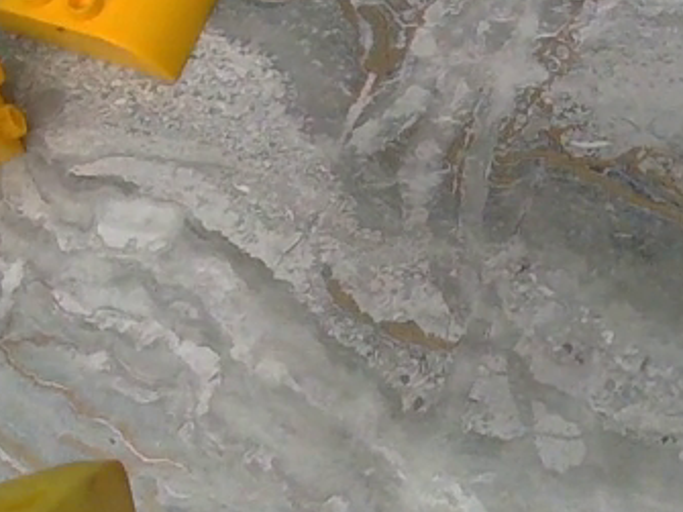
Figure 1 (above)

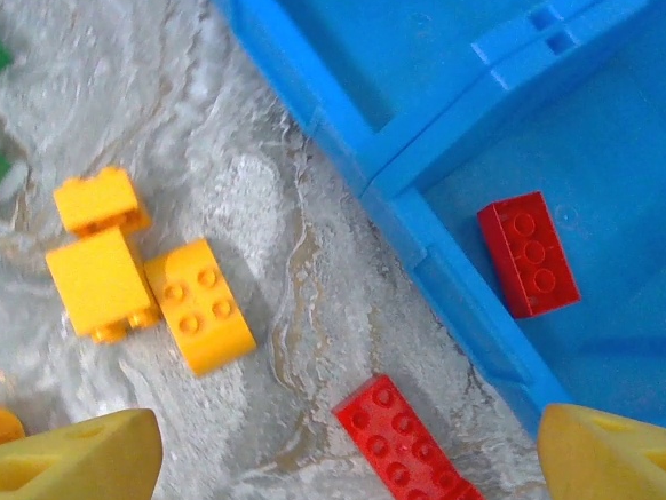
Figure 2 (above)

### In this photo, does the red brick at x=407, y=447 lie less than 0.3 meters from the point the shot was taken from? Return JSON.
{"result": true}

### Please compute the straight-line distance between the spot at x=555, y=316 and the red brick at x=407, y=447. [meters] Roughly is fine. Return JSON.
{"result_m": 0.12}

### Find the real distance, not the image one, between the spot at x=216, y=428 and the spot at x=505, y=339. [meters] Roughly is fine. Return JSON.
{"result_m": 0.14}

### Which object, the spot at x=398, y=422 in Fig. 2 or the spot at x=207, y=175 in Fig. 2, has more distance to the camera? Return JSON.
{"result": "spot at x=207, y=175 in Fig. 2"}

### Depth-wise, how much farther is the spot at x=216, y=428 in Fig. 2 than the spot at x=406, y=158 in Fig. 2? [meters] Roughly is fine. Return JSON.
{"result_m": 0.03}

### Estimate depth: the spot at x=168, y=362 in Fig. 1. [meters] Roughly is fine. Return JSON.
{"result_m": 0.21}

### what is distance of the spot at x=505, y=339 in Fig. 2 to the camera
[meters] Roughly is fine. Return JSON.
{"result_m": 0.19}

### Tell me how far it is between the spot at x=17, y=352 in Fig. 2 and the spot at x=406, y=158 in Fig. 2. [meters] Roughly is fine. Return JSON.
{"result_m": 0.20}

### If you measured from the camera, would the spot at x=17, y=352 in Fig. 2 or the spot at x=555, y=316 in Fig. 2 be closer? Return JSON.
{"result": "spot at x=17, y=352 in Fig. 2"}

